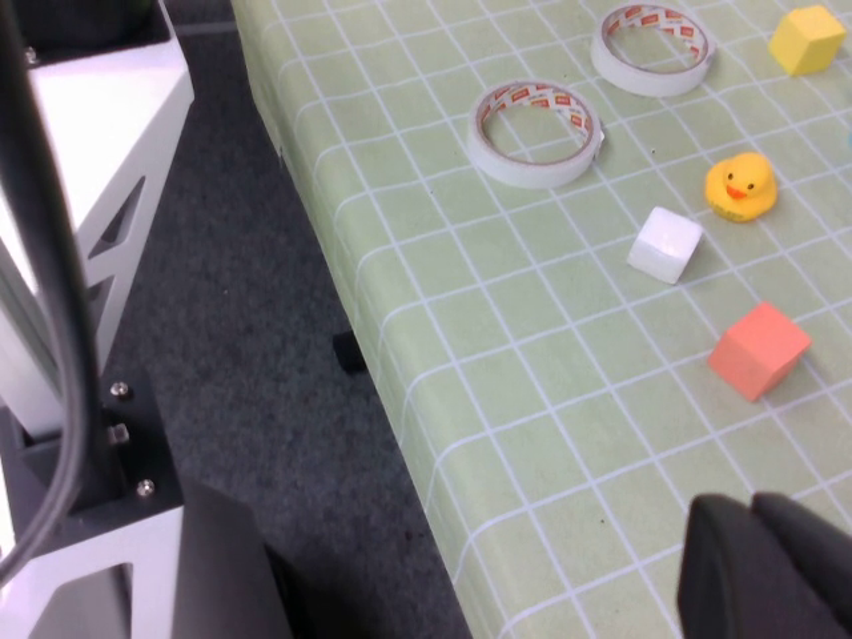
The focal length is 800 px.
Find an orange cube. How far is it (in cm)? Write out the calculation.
Pixel: (759, 348)
Edge pixels: (730, 383), (787, 316)
Size in pixels = √((787 − 730)² + (383 − 316)²) = 88 px
Actual size ≈ 5.0 cm
Depth = focal length × actual size ÷ size in pixels = 800 × 5.0 ÷ 88 = 45.5 cm
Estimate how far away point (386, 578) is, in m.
1.086
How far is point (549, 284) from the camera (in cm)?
52.2
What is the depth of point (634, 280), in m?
0.525
